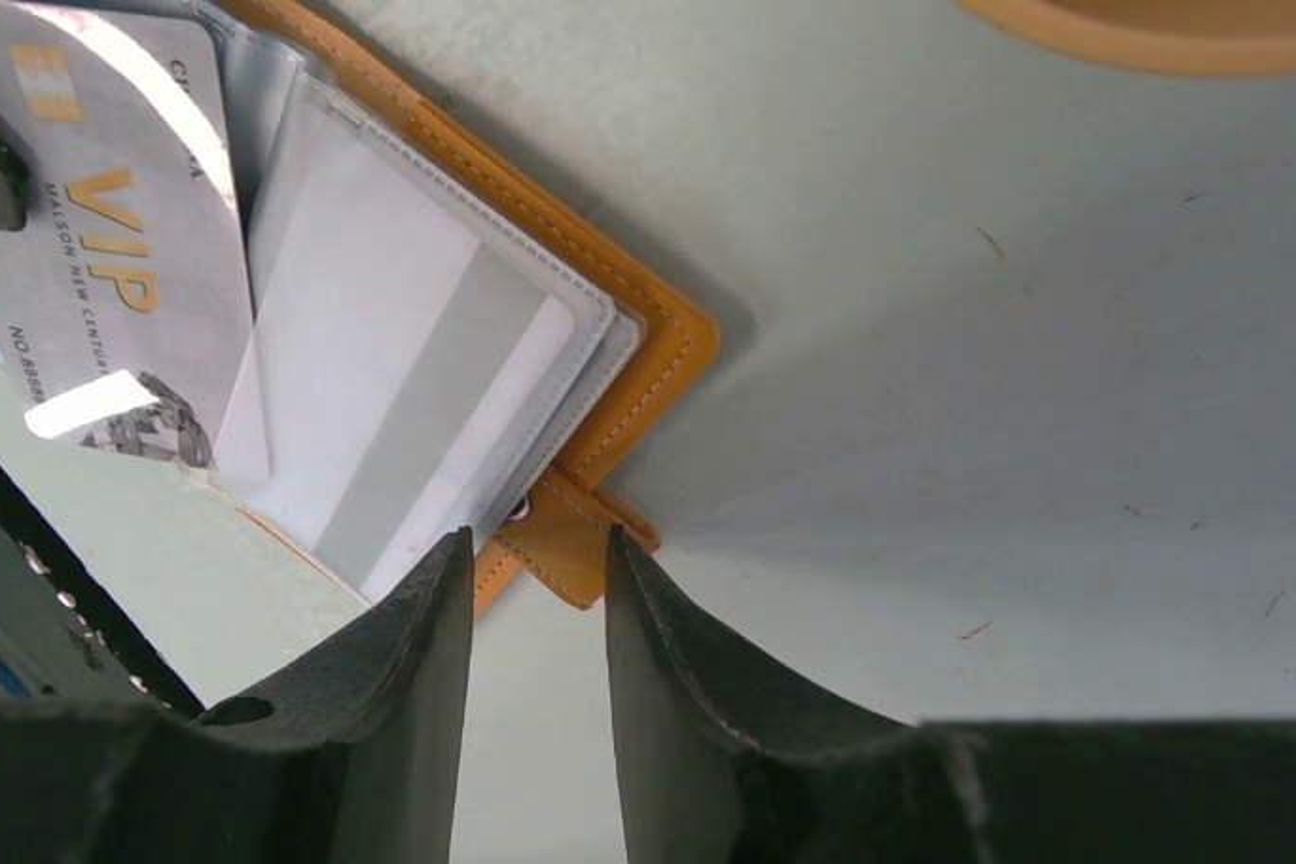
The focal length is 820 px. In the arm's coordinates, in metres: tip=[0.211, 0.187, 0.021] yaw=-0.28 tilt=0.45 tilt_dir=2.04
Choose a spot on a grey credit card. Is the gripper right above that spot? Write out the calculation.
Grey credit card: pixel (116, 302)
Where the gripper would land: (539, 541)
Error right in the picture ~ -0.081 m
Error up in the picture ~ 0.038 m
Picture right, in the arm's axes = (cos(yaw), sin(yaw)) = (cos(-0.28), sin(-0.28)) = (0.961, -0.276)
Picture up, in the arm's axes = (-sin(yaw), cos(yaw)) = (0.276, 0.961)
Move = error right * picture right + error up * picture up = -0.081 * (0.961, -0.276) + 0.038 * (0.276, 0.961) = (-0.067, 0.059) m
New position = tip + move = (0.211, 0.187) + (-0.067, 0.059) = (0.144, 0.246) m
Length of the move = sqrt((-0.067)**2 + 0.059**2) = 0.089 m
Lined up (within 0.02 m)? 0.089 >= 0.02, so no
